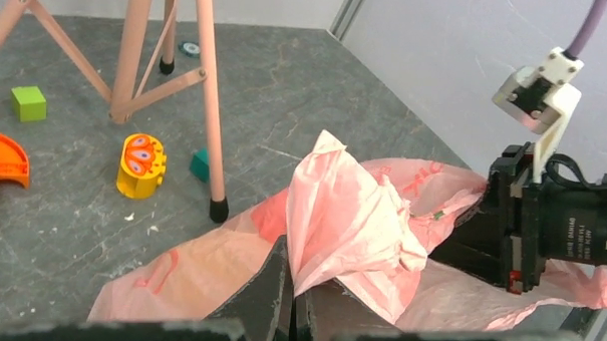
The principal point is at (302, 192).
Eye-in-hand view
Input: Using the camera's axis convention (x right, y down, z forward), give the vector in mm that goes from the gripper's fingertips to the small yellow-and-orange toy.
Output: (-157, -53, 284)
